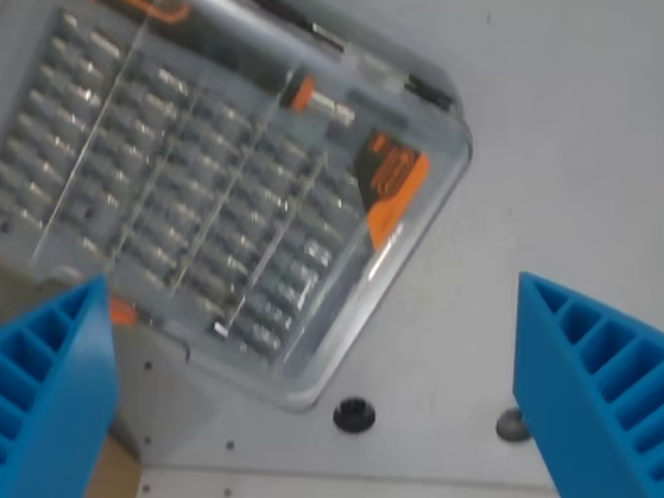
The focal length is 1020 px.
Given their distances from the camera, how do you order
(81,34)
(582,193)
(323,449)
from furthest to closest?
(323,449)
(582,193)
(81,34)

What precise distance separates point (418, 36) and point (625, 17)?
7.5 centimetres

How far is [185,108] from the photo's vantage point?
0.365 m

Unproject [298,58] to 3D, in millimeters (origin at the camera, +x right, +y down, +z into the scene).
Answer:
(-12, -67, 362)

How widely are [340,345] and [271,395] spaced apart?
3.6 centimetres

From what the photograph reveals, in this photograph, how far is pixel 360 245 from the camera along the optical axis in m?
0.381

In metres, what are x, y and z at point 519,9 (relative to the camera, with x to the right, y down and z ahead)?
(0.067, -0.086, 0.375)

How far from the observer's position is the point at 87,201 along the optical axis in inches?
14.88

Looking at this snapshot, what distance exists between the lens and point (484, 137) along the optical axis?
392mm

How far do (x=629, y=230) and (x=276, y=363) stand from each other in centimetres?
14.9

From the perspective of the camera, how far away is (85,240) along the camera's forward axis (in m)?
0.383

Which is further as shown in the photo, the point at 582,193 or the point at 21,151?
the point at 582,193

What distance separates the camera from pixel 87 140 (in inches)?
14.57

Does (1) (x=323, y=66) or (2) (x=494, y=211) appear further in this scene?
(2) (x=494, y=211)

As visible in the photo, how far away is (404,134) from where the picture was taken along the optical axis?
368 mm

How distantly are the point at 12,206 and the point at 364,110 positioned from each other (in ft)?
0.442

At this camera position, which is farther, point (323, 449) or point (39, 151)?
point (323, 449)

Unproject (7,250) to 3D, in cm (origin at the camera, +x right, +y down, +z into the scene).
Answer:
(-12.2, 0.1, 38.3)

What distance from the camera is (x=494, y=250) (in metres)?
0.409

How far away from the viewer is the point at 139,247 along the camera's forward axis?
1.259 feet

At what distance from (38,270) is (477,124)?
0.175 m

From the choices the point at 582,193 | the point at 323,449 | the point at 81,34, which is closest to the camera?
the point at 81,34

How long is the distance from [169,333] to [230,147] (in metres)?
0.079
